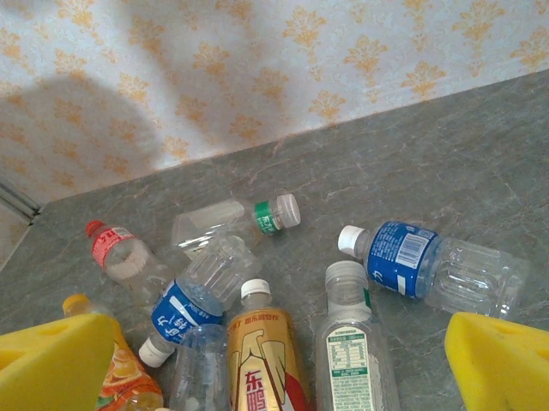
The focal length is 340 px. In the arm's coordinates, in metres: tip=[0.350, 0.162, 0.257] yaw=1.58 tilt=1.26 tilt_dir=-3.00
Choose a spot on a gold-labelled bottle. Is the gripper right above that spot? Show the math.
Gold-labelled bottle: at (266, 360)
Going straight down, the gripper lands: below the image
Error right in the image ≈ -0.079 m
Error up in the image ≈ 0.058 m
Image right, in the arm's axes = (cos(yaw), sin(yaw)) = (cos(1.58), sin(1.58)) = (-0.009, 1.000)
Image up, in the arm's axes = (-sin(yaw), cos(yaw)) = (-1.000, -0.009)
Move = error right × image right + error up × image up = -0.079 × (-0.009, 1.000) + 0.058 × (-1.000, -0.009) = (-0.057, -0.080) m
New position = tip + move = (0.350, 0.162) + (-0.057, -0.080) = (0.293, 0.082) m
Length of the move = √((-0.057)² + (-0.080)²) = 0.098 m
Lined up (within 0.02 m)? 0.098 ≥ 0.02, so no
